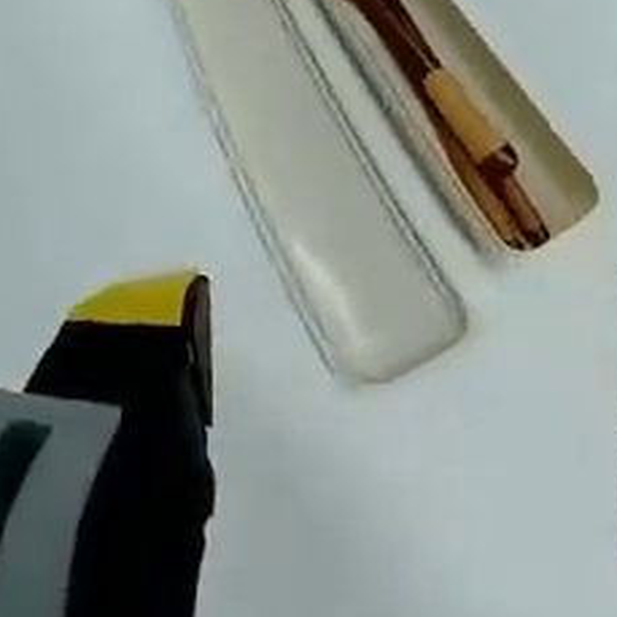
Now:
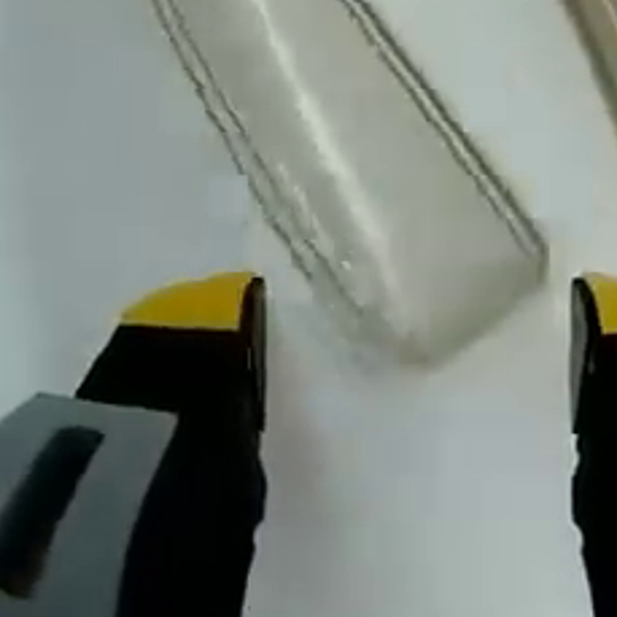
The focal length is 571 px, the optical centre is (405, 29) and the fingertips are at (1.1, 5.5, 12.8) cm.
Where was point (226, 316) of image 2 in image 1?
[168, 312]
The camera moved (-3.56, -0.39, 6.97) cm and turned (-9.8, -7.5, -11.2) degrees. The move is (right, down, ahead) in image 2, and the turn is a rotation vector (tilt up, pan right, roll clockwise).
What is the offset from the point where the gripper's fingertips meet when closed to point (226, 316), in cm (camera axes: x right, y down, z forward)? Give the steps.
Match in image 1: (168, 312)
Lens distortion: too large to triangulate
Depth ~ 8.9 cm
Right of the camera ~ -3.2 cm
Down from the camera ~ 5.1 cm
Offset = (right, down, depth) - fingertips = (-3.2, 5.1, 8.9) - (1.1, 5.5, 12.8) = (-4.3, -0.4, -3.9) cm
Would closing now pinch that exact spot? maybe
